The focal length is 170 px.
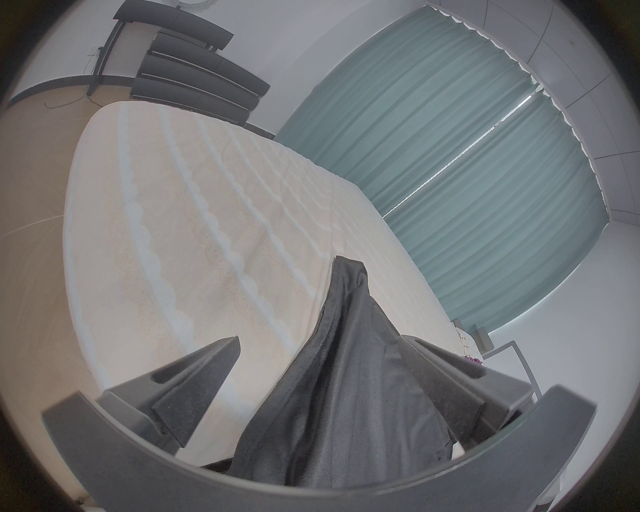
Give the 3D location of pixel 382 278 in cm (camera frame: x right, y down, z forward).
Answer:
(17.3, 6.3, 46.0)

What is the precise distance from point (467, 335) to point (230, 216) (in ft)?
5.884

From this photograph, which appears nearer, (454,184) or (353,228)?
(353,228)

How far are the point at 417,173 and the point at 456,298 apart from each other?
1268 mm

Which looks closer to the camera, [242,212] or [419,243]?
[242,212]

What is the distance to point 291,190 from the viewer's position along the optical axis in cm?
36.9

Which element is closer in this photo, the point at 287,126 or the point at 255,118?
the point at 255,118

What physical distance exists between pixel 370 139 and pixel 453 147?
77.5cm

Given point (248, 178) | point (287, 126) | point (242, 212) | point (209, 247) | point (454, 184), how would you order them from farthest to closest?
1. point (287, 126)
2. point (454, 184)
3. point (248, 178)
4. point (242, 212)
5. point (209, 247)

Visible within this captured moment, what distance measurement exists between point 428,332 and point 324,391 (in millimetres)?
555

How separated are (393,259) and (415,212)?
102.0 cm

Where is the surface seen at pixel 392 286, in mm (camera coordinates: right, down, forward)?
(214, 92, 484)

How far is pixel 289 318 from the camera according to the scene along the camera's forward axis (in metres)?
0.182

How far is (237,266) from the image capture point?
171mm

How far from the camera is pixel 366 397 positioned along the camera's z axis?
178 millimetres

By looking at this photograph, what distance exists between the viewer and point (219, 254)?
162 millimetres

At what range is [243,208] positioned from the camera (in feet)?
0.744

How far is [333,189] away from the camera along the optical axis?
0.648 metres

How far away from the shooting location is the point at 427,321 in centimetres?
58.0

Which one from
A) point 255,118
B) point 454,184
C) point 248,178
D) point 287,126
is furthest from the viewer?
point 287,126

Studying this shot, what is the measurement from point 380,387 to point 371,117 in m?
1.992

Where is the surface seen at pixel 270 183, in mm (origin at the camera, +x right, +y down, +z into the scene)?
(-100, -145, 324)

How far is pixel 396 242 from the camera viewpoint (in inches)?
40.78
